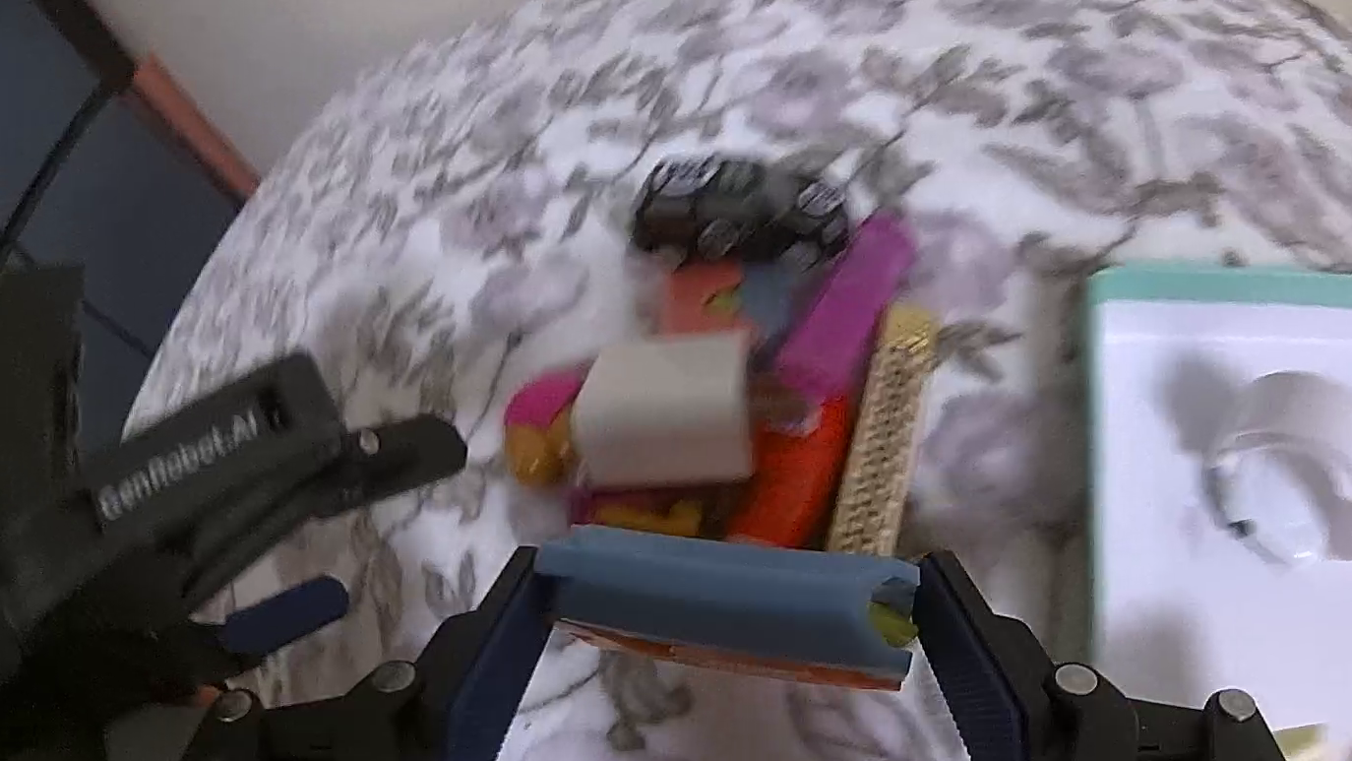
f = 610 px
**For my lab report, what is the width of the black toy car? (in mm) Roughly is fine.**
~32 mm

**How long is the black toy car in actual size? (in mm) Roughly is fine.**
~68 mm

